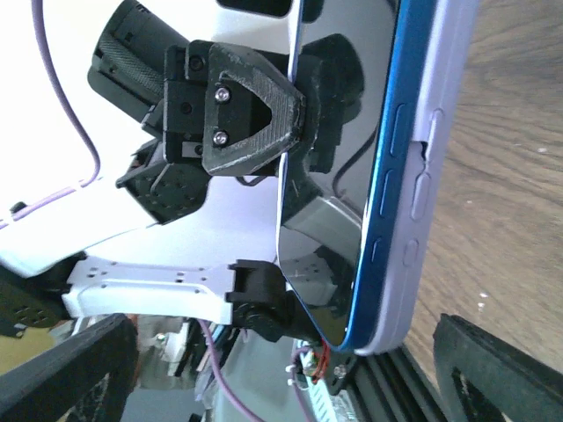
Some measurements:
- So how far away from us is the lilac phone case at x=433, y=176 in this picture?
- 7.9 centimeters
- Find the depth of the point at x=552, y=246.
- 24.8 centimeters
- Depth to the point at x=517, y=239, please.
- 27.3 centimeters
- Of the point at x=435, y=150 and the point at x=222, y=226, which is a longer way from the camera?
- the point at x=222, y=226
